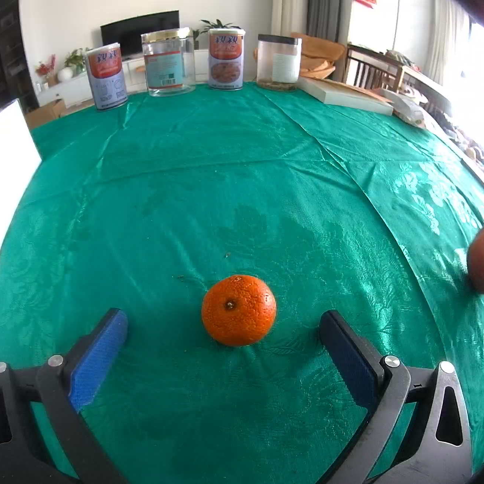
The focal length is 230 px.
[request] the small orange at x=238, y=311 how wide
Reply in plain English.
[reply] 3 cm wide.
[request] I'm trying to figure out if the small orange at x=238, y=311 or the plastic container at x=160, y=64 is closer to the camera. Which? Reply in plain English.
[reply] The closer one is the small orange.
